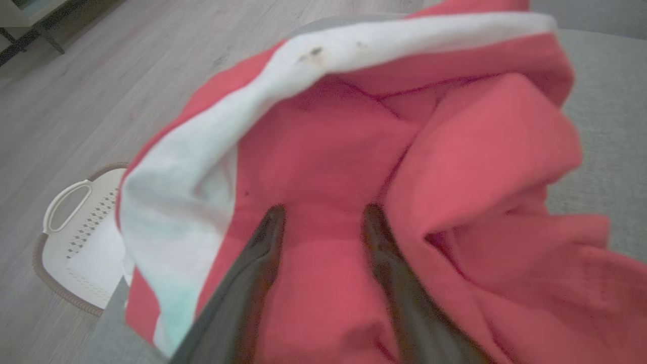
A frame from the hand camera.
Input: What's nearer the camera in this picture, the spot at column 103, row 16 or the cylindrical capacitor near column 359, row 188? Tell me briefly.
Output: No cylindrical capacitor in view, so I can't say.
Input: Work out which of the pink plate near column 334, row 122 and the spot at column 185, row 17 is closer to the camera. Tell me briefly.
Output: I can't spot any pink plate.
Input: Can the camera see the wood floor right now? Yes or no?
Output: Yes.
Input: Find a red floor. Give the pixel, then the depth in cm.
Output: This photo doesn't show any red floor.
